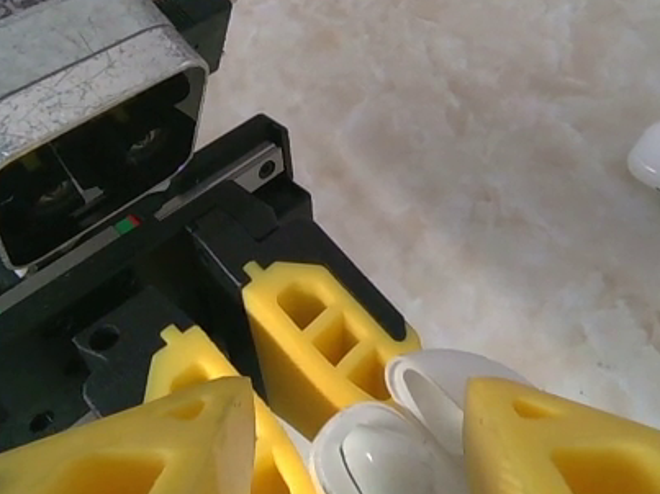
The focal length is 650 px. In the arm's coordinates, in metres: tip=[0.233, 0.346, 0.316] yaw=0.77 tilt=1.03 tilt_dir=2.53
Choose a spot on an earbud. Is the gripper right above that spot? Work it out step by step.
Earbud: at (385, 460)
Where the gripper would land: (402, 436)
Error right in the picture ≈ -0.003 m
Error up in the picture ≈ -0.004 m
Picture right, in the arm's axes = (cos(yaw), sin(yaw)) = (cos(0.77), sin(0.77)) = (0.718, 0.696)
Picture up, in the arm's axes = (-sin(yaw), cos(yaw)) = (-0.696, 0.718)
Move = error right · picture right + error up · picture up = -0.003 · (0.718, 0.696) + (-0.004) · (-0.696, 0.718) = (0.001, -0.005) m
New position = tip + move = (0.233, 0.346) + (0.001, -0.005) = (0.234, 0.341) m
Distance to move = √(0.001² + (-0.005)²) = 0.005 m
Lined up (within 0.02 m)? 0.005 < 0.02, so yes
